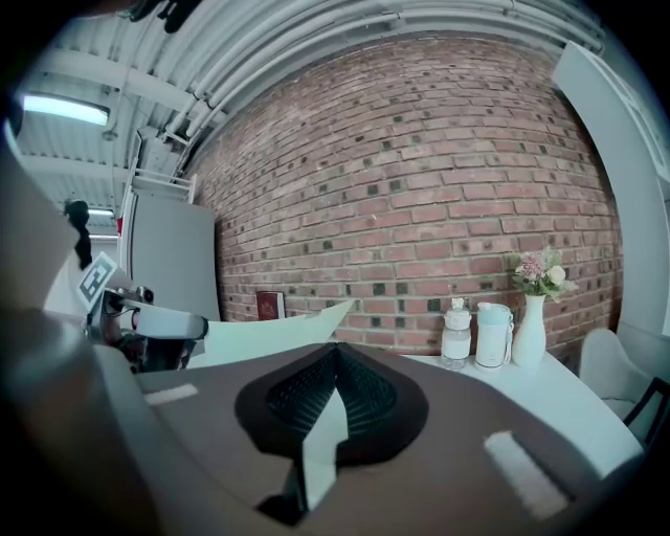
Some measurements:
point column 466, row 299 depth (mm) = 409
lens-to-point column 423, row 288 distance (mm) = 467
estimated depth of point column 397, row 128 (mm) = 469
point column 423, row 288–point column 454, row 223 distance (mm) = 229
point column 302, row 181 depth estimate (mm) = 647
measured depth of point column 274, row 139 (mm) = 724
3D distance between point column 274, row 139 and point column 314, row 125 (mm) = 269
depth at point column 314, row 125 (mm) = 615
